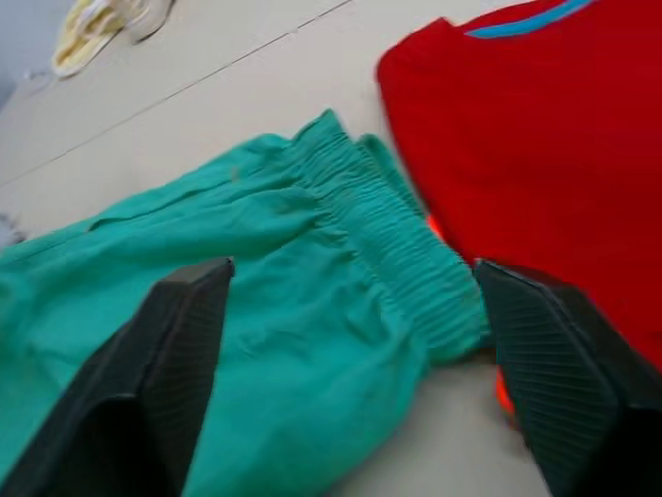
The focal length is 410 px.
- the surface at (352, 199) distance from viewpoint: 18.6 centimeters.
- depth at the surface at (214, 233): 19.6 centimeters.
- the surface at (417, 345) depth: 14.7 centimeters.
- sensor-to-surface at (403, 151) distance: 20.4 centimeters.
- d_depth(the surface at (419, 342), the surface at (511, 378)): 6.5 centimeters.
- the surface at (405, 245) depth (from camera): 16.6 centimeters.
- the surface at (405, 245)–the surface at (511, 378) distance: 8.8 centimeters.
